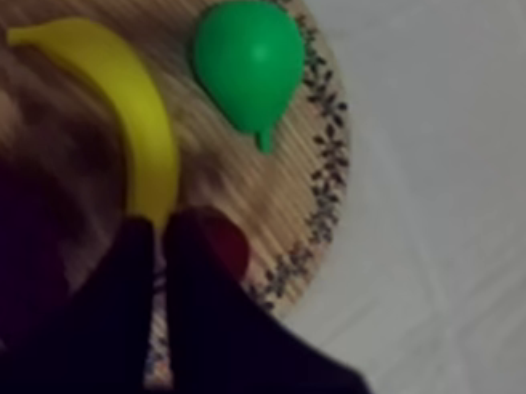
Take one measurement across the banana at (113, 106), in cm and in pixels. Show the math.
Physical size: about 12.1 cm
Opposite edges: (53, 20), (176, 195)
Size in pixels = sqrt((176 - 53)^2 + (195 - 20)^2) = 214 px
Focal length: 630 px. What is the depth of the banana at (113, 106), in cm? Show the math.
Depth = focal length * physical size / size in pixels = 630 * 12.1 / 214 = 35.6 cm
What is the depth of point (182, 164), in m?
0.376
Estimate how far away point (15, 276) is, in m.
0.305
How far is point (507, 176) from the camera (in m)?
0.436
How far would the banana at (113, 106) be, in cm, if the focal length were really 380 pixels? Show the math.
Depth = focal length * physical size / size in pixels = 380 * 12.1 / 214 = 21.5 cm
